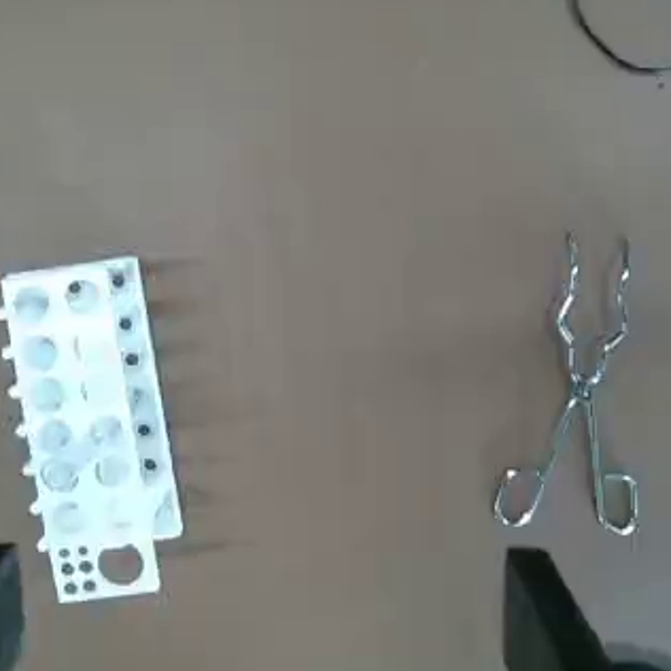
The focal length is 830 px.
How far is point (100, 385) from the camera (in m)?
0.541
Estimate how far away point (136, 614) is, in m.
0.656
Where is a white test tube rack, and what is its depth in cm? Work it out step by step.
Location: (85, 432)
Edges: (65, 266), (120, 595)
Size in the image = √((120 − 65)² + (595 − 266)²) = 334 px
True size ≈ 22.2 cm
Depth = focal length × true size ÷ size in the image = 830 × 22.2 ÷ 334 = 55.2 cm
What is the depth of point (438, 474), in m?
0.638
